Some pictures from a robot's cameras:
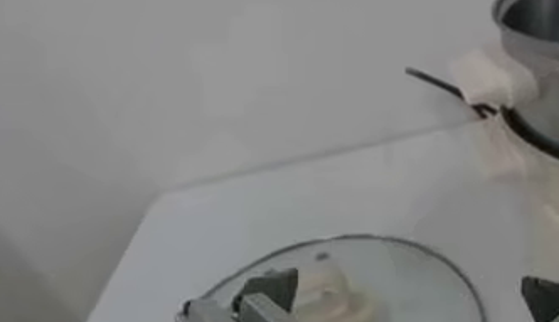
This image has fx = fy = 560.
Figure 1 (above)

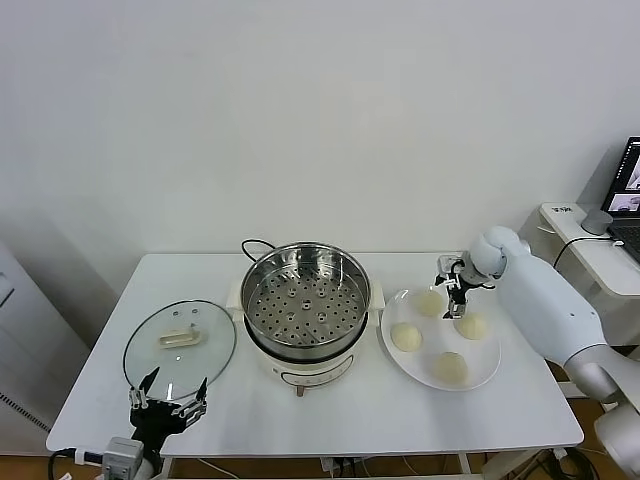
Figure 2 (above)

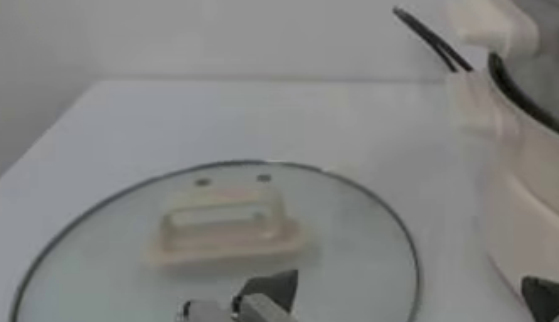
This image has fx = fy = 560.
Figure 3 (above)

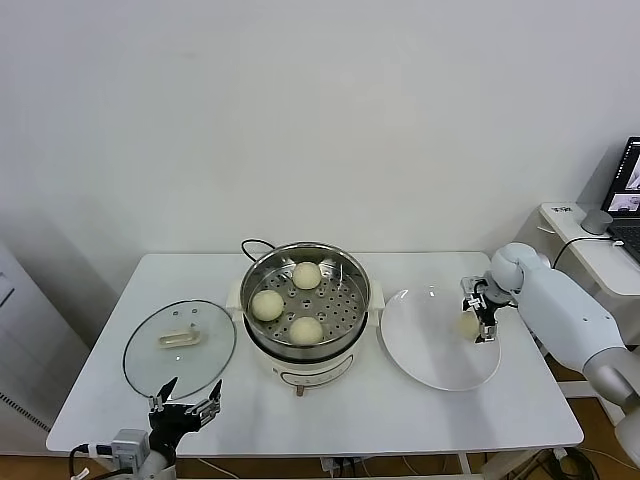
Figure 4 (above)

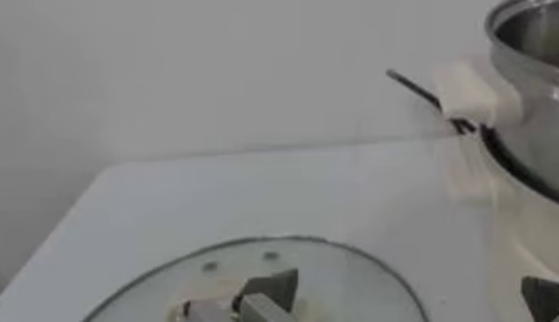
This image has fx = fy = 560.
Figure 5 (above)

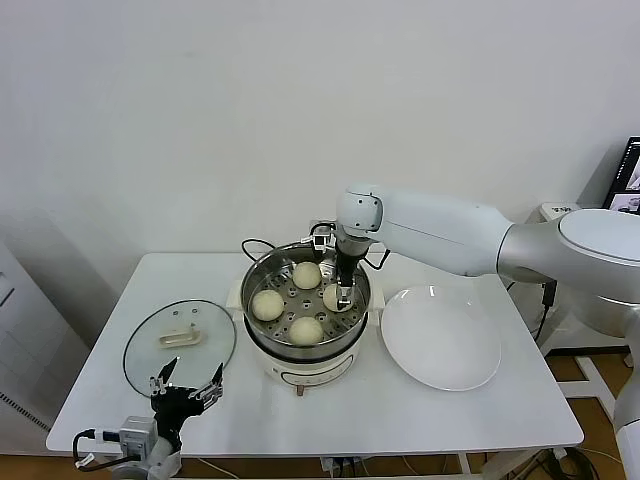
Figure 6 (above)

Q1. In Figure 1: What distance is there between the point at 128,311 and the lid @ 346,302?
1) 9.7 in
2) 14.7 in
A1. 1

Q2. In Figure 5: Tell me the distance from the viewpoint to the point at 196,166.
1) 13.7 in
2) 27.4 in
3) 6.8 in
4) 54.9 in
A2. 2

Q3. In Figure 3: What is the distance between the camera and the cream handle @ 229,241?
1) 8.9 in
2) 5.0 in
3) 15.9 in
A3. 3

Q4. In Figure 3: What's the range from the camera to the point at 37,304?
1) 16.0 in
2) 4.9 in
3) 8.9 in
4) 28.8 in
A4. 1

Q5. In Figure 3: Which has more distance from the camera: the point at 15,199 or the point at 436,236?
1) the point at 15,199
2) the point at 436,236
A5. 1

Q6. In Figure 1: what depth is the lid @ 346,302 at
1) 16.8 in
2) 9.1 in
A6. 1

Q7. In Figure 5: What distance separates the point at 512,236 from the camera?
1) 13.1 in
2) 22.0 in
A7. 1

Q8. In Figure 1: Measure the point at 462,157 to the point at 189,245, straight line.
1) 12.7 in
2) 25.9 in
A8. 1

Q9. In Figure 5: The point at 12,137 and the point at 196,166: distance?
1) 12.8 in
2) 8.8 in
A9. 2

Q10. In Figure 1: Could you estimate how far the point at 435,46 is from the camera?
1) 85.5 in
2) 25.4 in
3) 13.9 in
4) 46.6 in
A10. 2

